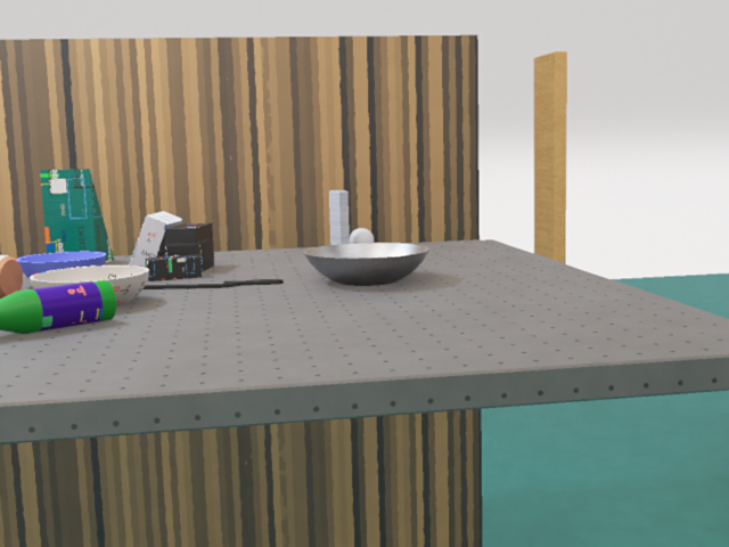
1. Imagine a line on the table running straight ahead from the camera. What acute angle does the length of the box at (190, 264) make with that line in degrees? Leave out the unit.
68
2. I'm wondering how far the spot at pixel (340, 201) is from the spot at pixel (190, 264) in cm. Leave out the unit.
27.7
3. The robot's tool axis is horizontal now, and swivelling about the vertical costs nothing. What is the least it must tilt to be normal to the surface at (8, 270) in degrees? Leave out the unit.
1
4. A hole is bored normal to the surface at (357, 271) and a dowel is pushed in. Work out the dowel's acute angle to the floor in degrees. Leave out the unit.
42
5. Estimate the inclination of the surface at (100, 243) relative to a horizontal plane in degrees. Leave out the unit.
90
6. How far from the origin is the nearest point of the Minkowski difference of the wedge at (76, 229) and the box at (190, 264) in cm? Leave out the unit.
19.7
